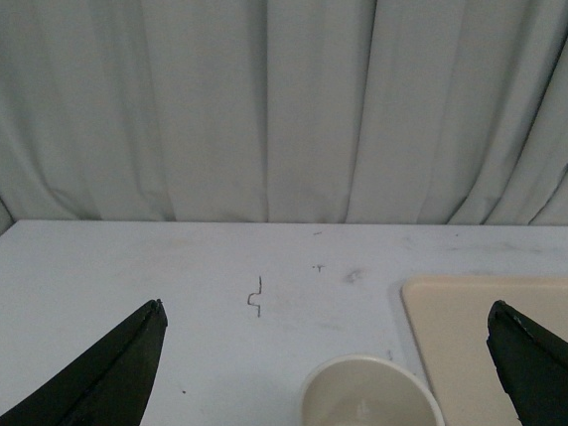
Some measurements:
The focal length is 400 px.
> How deep is the mug at <370, 408> relative to the fingertips, in the gripper's pointing direction? Roughly is fine.
about 5 inches
> Relative to where the hand is now, is the mug at <370, 408> left or right?
right
> Would the jaws have to travel up or down in the wrist-cam image to be aimed directly at the mug at <370, 408>?
down
